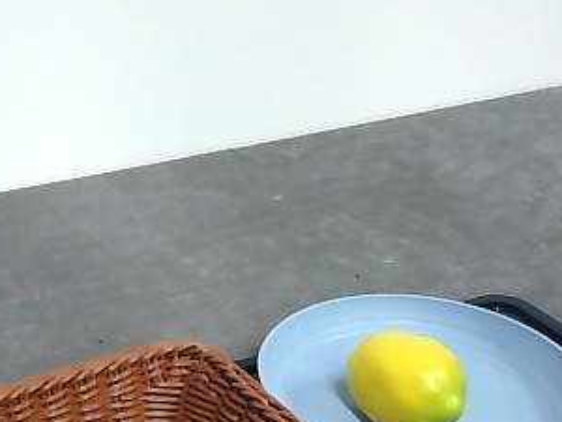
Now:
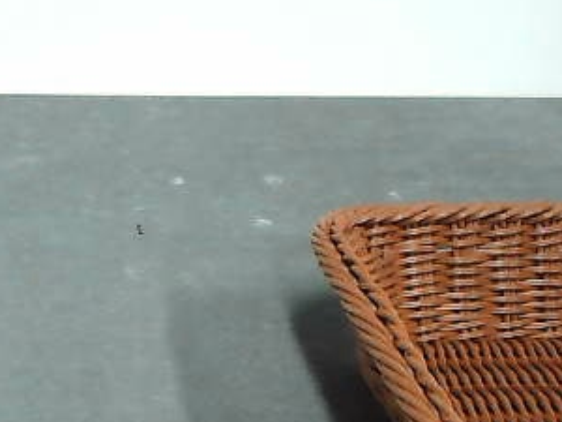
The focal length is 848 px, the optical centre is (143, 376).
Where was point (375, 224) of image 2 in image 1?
out of view
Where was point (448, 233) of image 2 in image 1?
[7, 411]
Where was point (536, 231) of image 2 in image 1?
[77, 390]
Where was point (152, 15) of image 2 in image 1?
out of view
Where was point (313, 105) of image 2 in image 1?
out of view
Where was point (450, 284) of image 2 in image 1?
out of view
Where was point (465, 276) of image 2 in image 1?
out of view
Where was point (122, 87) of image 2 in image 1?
out of view
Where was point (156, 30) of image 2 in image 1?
out of view
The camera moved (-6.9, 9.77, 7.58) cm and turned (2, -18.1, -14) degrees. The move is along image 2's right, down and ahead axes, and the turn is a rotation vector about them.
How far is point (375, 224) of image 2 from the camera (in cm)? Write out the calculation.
Match in image 1: out of view, so can't triangulate
Estimated depth ≈ 37.4 cm
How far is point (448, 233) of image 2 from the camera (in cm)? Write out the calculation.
Match in image 1: (7, 411)
Lens distortion: small
Without the rotation = (7, 411) rotated by (-2, 18.1, 14) degrees = (266, 439)
Parallax in y = 439 - 233 = 206 px
Pixels from centre = 439 - 376 = 63 px
Depth = (focal length * move down - pixels from centre * move ahead) / parallax = (848 * 9.77 - 63 * 7.58) / 206 = (8284.96 - 477.54) / 206 = 7807.42 / 206 = 37.9 cm
